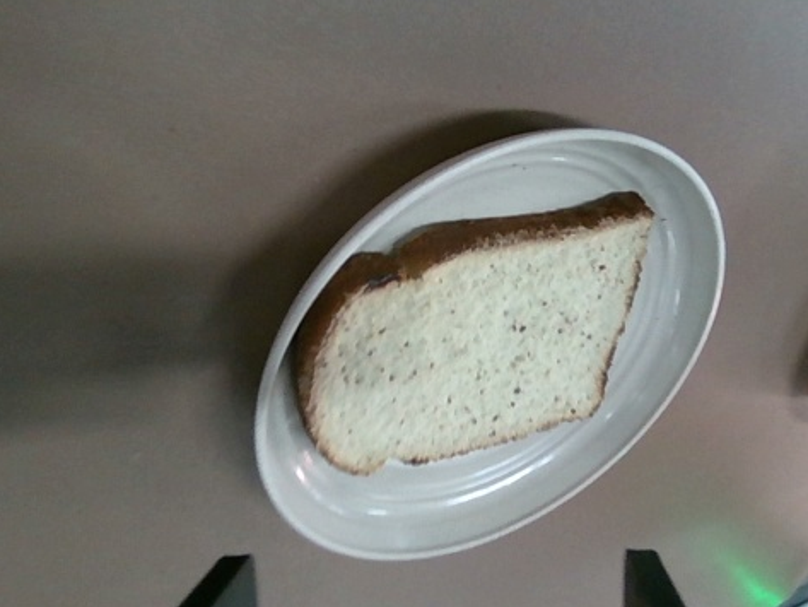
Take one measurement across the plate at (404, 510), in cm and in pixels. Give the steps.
Physical size: about 19.0 cm
Edges: (299, 530), (675, 154)
Size in the image = sqrt((675 - 299)^2 + (530 - 154)^2) = 532 px
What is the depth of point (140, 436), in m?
0.217
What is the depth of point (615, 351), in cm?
30.7
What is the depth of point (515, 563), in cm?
39.7
